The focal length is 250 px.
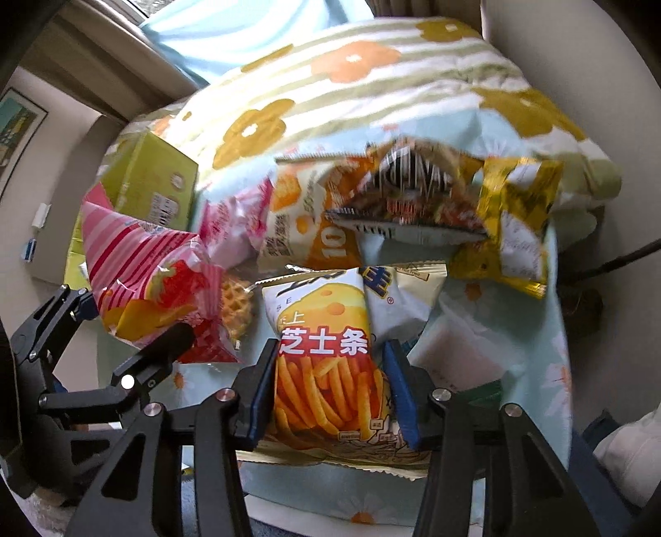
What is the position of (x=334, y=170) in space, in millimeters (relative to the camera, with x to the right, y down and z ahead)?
(3, -94, 199)

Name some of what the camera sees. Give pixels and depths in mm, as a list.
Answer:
- orange bag (314, 219): 196 mm
- gold packet (512, 222): 133 mm
- waffle pack (235, 305): 236 mm
- cheese-stick bag (326, 351): 89 mm
- dark patterned bag (413, 203): 160 mm

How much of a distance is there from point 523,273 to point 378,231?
111mm

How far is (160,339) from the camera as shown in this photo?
3.79 inches

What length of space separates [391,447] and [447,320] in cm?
11.5

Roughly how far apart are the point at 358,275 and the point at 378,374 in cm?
4.5

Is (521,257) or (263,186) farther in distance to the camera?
(263,186)

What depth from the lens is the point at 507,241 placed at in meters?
0.136

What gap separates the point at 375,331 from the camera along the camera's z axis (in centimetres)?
10.4

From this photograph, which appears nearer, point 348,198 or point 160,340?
point 160,340

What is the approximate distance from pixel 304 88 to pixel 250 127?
205mm

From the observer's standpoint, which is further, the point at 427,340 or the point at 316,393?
the point at 427,340

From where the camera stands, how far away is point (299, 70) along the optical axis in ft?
2.076

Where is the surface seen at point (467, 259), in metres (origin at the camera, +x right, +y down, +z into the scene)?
(0.104, -0.018, 0.172)

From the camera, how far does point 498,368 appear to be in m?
0.144

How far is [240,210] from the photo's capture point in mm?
236

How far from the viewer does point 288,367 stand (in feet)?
0.289

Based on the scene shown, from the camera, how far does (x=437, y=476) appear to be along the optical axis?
0.043m
